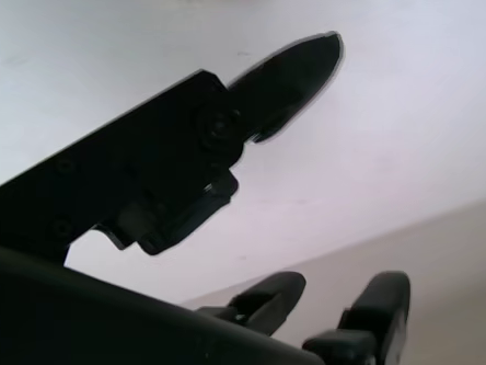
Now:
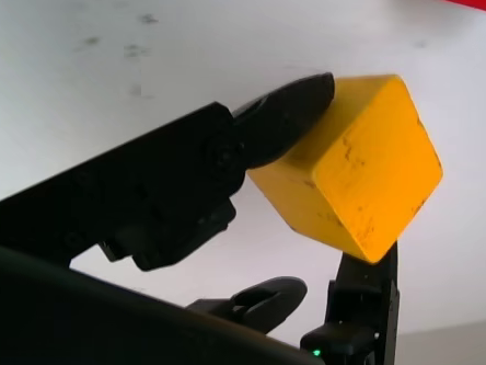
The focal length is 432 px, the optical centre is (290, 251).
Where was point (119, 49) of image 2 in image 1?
out of view
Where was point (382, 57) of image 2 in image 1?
out of view
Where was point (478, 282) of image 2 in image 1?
out of view
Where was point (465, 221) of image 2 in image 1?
out of view
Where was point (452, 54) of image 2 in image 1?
out of view
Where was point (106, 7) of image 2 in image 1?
out of view
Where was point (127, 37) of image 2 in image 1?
out of view
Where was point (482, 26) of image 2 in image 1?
out of view
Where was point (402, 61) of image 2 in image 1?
out of view
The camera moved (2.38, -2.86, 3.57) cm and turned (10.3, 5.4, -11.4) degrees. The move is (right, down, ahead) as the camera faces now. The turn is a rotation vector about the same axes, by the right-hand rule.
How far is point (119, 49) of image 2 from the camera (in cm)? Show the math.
Match in image 1: out of view, so can't triangulate
Depth by eye: about 22.1 cm
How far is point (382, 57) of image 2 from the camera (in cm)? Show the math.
Match in image 1: out of view, so can't triangulate
Depth by eye: about 26.0 cm
